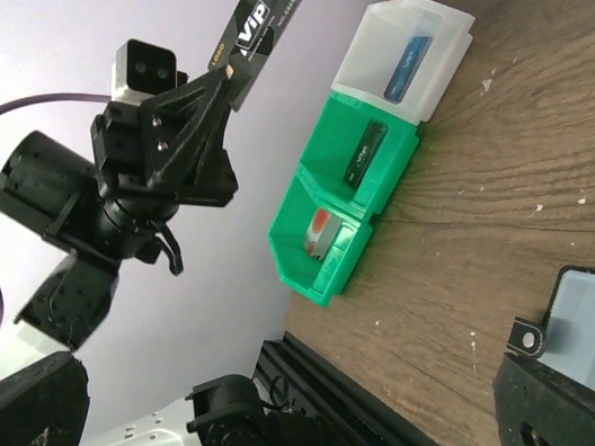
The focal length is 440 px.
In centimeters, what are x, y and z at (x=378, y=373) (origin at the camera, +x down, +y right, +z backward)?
(15.4, 8.2, -45.0)

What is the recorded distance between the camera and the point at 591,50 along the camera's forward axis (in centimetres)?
33.5

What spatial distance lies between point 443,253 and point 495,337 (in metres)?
0.102

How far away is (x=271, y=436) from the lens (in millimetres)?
445

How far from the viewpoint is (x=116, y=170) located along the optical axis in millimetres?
297

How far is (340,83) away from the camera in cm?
61.1

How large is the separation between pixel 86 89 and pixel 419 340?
619mm

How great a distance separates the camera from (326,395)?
529mm

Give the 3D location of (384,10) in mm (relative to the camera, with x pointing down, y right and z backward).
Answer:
(-264, 108, -546)

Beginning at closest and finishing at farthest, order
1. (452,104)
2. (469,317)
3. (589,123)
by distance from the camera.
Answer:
(589,123)
(469,317)
(452,104)

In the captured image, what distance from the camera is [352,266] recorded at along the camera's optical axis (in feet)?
1.820

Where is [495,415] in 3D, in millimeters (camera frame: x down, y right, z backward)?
(136, 139, -312)

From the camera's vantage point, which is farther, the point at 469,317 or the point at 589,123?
the point at 469,317

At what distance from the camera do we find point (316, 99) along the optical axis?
0.820 m

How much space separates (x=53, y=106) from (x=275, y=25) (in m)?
0.572

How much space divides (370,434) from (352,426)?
2.5cm

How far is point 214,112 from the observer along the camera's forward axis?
279 mm

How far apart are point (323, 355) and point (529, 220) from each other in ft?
1.059

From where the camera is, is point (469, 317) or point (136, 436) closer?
point (469, 317)

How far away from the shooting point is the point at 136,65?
329mm

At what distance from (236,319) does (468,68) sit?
0.537 m

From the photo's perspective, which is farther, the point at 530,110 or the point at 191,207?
the point at 191,207

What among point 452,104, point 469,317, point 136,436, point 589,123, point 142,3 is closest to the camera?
point 589,123
